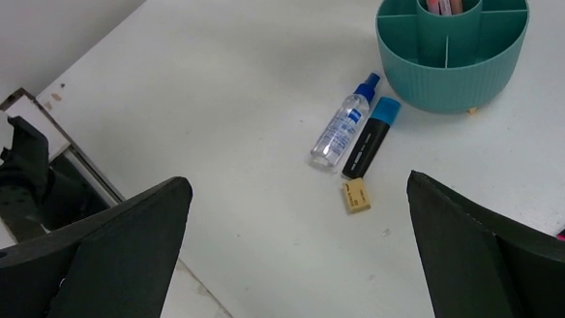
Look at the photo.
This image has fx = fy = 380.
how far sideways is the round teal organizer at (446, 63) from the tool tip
I'd say 13.4 cm right.
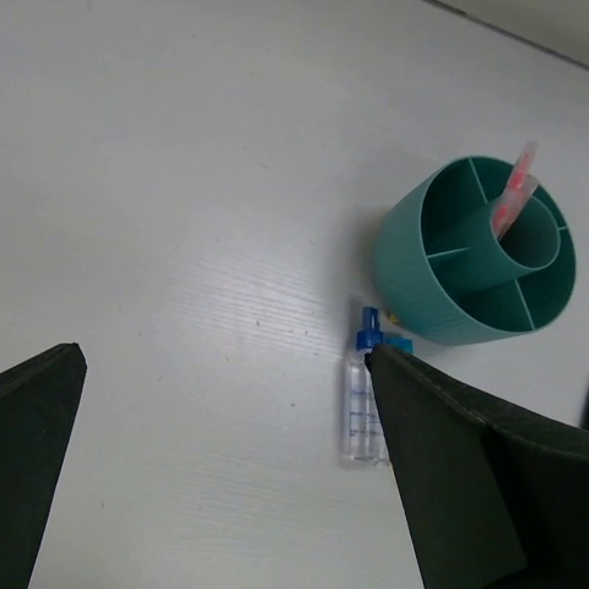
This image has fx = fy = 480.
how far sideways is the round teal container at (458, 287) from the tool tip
I'd say 18.5 cm right.
